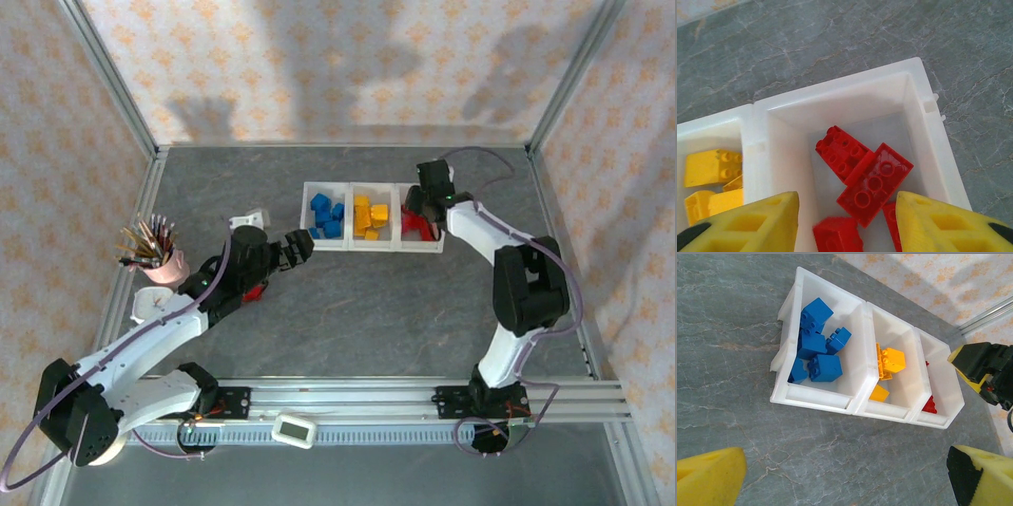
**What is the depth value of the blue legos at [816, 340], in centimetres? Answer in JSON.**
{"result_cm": 30.8}

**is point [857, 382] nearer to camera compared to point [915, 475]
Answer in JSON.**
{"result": true}

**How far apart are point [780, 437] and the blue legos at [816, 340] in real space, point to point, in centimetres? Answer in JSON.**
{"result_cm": 14.5}

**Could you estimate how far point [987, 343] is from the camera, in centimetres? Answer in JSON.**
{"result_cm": 30.5}

